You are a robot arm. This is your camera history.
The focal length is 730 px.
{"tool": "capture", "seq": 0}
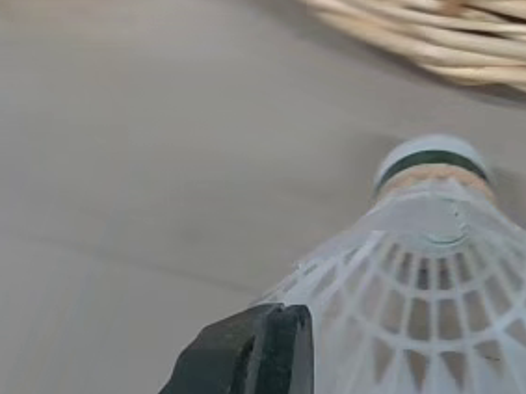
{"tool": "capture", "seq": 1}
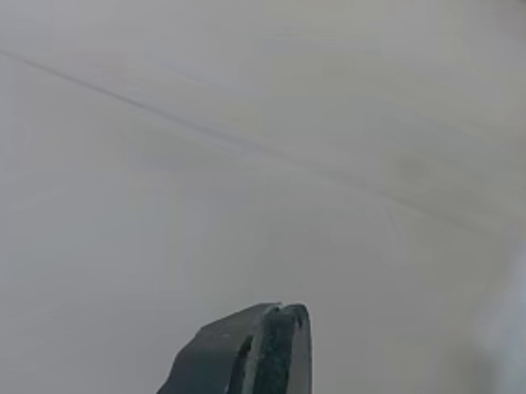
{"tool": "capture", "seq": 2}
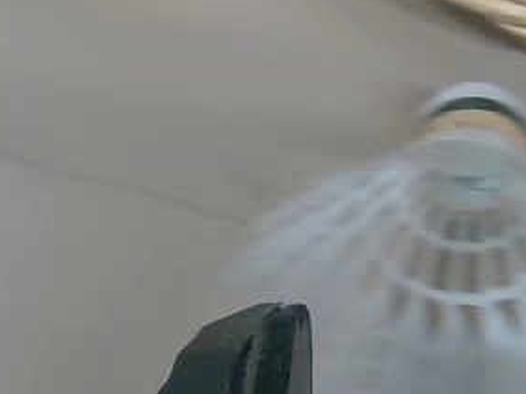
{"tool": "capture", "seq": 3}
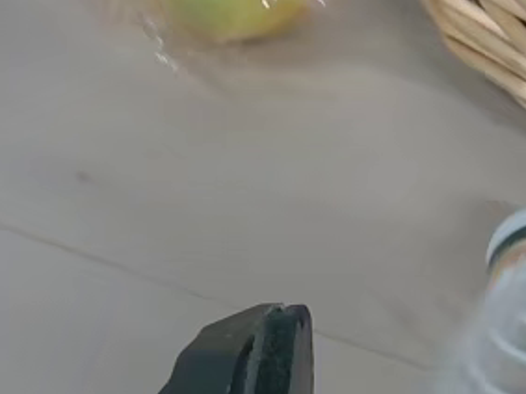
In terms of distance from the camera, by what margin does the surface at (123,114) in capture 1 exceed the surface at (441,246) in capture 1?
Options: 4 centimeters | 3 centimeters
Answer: 4 centimeters
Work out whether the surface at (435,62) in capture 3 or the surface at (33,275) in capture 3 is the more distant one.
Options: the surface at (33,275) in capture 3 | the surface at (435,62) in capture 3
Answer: the surface at (435,62) in capture 3
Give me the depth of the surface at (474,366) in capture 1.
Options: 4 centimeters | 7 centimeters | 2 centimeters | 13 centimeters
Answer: 13 centimeters
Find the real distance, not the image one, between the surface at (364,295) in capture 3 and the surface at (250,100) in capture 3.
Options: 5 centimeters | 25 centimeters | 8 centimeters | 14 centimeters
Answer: 8 centimeters
